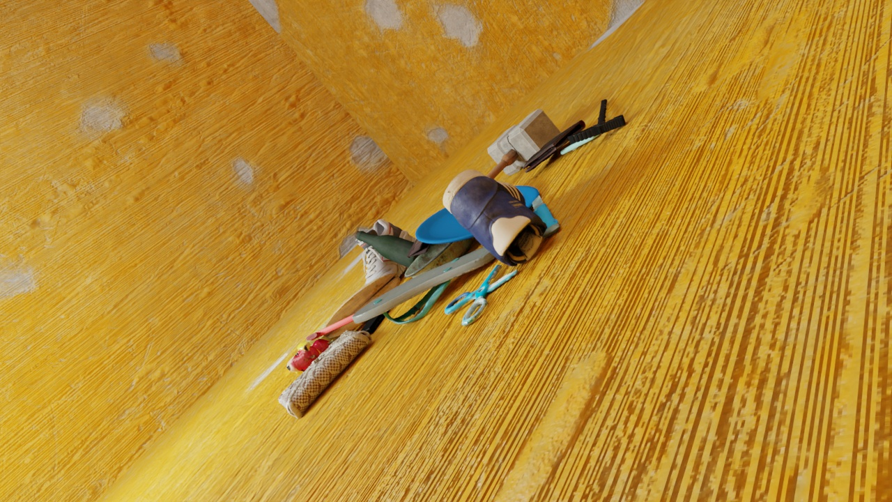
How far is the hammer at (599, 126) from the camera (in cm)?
120.1
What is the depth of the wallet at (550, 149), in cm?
125.4
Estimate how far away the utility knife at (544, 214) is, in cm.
93.2
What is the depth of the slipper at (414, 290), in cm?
101.8
